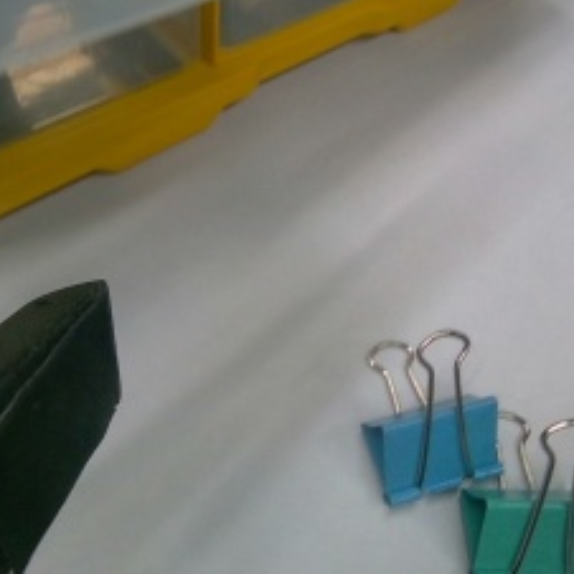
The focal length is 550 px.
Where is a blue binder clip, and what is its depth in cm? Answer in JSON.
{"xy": [427, 455], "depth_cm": 17.4}
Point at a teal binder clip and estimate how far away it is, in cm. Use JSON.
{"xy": [537, 532], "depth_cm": 16.4}
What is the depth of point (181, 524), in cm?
16.5
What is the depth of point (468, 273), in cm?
23.3
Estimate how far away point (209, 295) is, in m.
0.208
